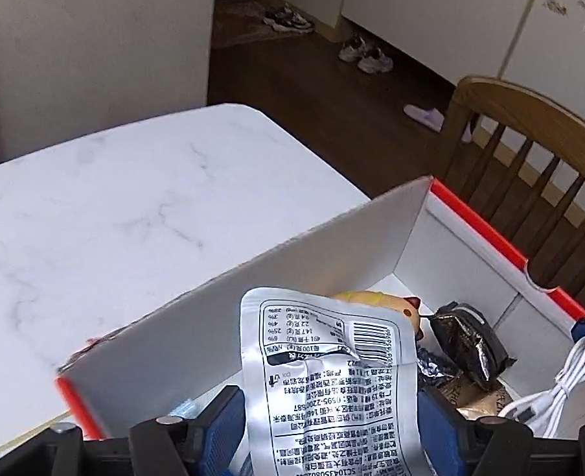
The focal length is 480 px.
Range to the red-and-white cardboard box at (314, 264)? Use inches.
It's about 12.1 inches away.
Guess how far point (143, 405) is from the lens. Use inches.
The depth is 10.4 inches.
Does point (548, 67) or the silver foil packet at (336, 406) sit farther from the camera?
Point (548, 67) lies farther out.
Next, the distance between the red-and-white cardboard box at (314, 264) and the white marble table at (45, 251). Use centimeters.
Somewhere around 23.7 centimeters.
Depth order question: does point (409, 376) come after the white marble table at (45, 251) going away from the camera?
No
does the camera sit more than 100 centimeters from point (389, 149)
Yes
